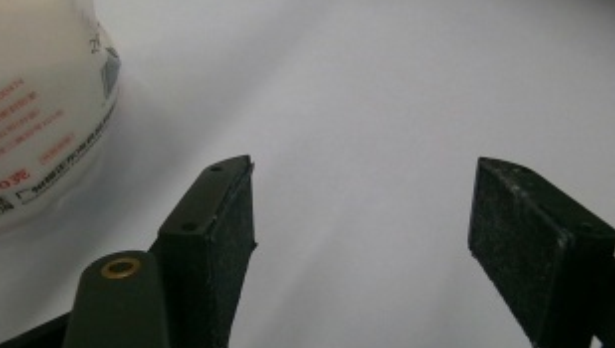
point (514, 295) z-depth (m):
0.08
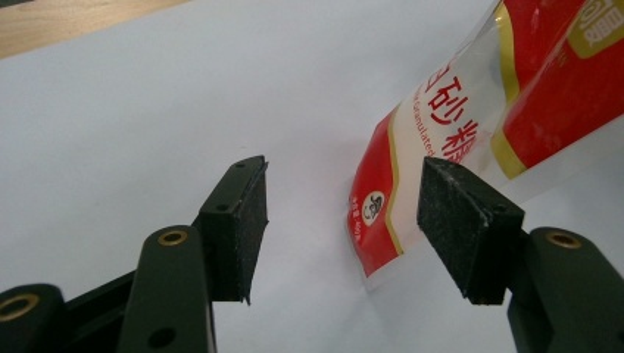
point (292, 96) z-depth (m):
0.28
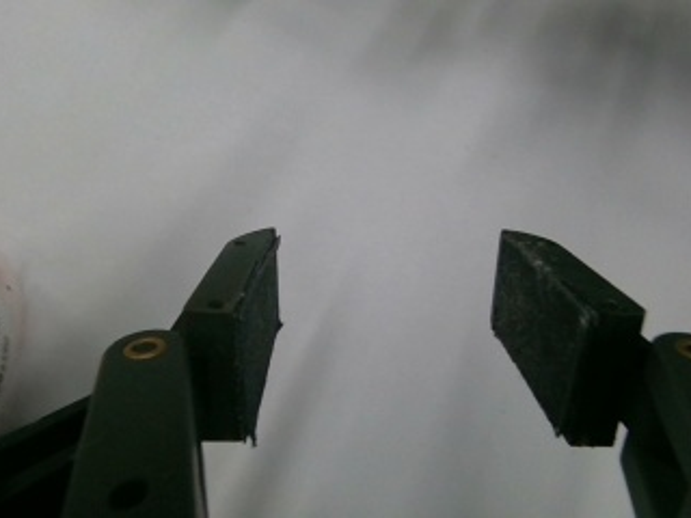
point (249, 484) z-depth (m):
0.15
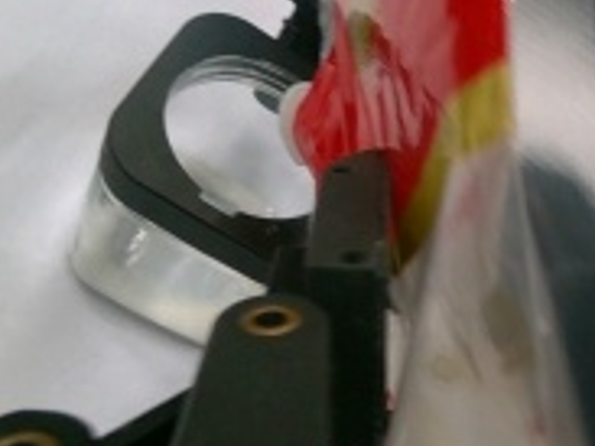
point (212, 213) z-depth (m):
0.19
